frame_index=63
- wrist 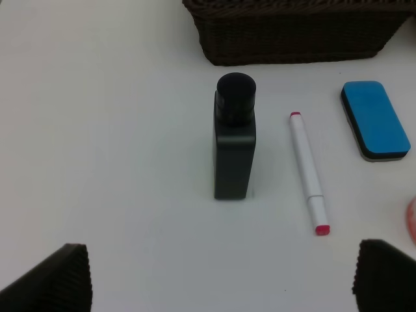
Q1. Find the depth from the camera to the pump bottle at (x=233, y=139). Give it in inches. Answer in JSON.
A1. {"result_in": 13.0}

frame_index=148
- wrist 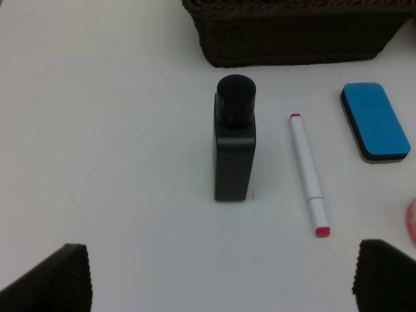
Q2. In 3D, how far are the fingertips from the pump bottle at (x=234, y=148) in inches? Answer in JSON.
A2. {"result_in": 8.4}

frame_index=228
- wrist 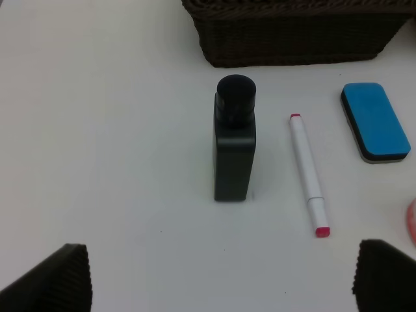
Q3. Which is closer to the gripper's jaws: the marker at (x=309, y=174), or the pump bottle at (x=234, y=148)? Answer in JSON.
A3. {"result": "pump bottle"}

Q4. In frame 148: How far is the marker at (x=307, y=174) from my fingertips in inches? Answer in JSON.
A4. {"result_in": 12.3}

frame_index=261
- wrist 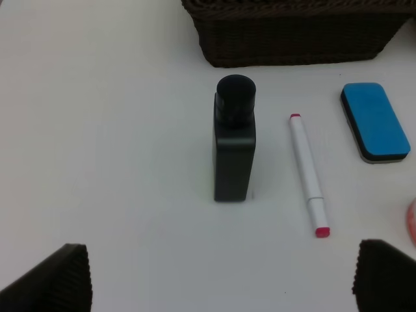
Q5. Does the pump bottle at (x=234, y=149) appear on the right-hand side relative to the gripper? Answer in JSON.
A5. {"result": true}

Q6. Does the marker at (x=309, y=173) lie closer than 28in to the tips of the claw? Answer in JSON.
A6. {"result": true}

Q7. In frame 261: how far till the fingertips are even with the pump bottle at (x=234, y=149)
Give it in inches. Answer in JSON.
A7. {"result_in": 8.2}

